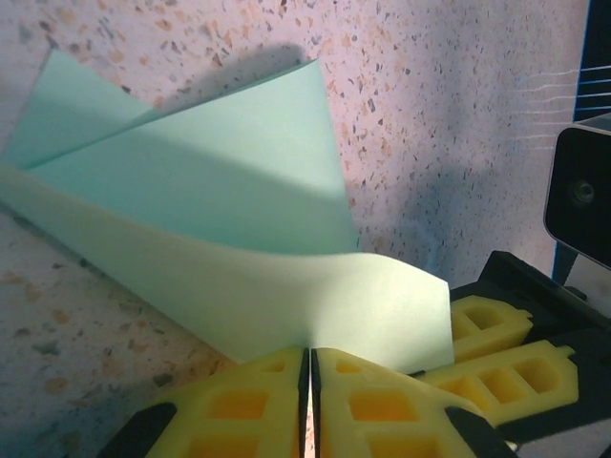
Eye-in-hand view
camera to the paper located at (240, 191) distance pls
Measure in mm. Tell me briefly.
From the viewpoint of this photo, the paper located at (240, 191) is 83 mm away.
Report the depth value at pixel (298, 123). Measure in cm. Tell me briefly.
Pixel (298, 123) lies at roughly 9.4 cm from the camera.
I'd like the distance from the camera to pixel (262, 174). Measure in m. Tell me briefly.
Pixel (262, 174) is at a depth of 0.087 m.
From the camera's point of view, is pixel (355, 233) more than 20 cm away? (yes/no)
No.
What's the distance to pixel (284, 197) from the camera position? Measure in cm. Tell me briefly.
From the viewpoint of this photo, pixel (284, 197) is 9.4 cm away.
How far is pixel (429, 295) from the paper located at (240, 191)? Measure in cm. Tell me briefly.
A string stretched from pixel (429, 295) to the paper located at (240, 191) would measure 6.0 cm.
